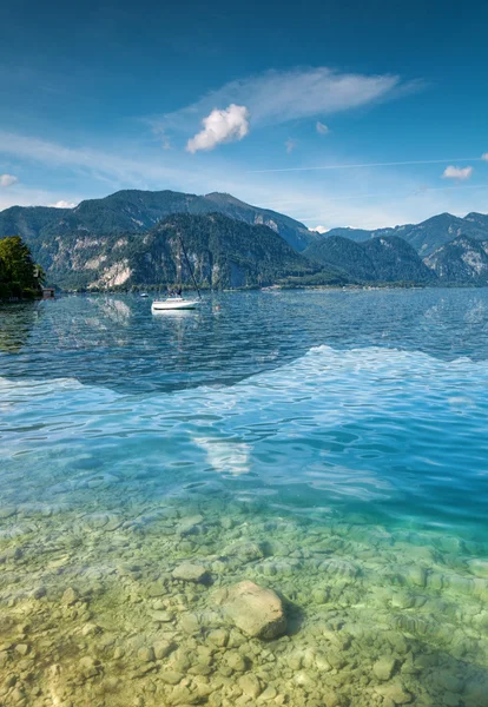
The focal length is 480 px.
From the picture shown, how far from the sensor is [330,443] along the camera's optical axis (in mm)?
16469

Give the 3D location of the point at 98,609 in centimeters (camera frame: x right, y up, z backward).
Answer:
(-230, -405, -757)

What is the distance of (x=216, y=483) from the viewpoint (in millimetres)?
13094

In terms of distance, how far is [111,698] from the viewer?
19.1 feet

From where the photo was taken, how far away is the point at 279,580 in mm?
8492

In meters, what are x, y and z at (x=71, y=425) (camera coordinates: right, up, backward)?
(-6.72, -2.82, -18.66)

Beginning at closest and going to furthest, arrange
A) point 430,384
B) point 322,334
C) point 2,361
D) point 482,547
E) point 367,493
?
1. point 482,547
2. point 367,493
3. point 430,384
4. point 2,361
5. point 322,334

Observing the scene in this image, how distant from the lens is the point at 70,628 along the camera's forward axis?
23.3 feet

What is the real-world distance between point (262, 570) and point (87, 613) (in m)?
3.07

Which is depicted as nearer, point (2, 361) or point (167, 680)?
point (167, 680)

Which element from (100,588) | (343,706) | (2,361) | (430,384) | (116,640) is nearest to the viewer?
(343,706)

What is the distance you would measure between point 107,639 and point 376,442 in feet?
38.5

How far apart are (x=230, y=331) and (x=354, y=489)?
49798 mm

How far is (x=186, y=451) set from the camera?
15727 millimetres

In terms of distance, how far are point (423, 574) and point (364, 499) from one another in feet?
11.1

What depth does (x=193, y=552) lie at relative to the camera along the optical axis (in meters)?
9.46

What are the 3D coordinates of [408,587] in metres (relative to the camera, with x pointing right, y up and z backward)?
(2.86, -4.07, -8.34)

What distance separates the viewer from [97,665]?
6.34m

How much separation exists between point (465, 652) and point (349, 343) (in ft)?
135

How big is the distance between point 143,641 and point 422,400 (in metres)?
18.3

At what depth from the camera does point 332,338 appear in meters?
51.3

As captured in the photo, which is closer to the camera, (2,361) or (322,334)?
(2,361)

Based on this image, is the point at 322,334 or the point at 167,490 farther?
the point at 322,334
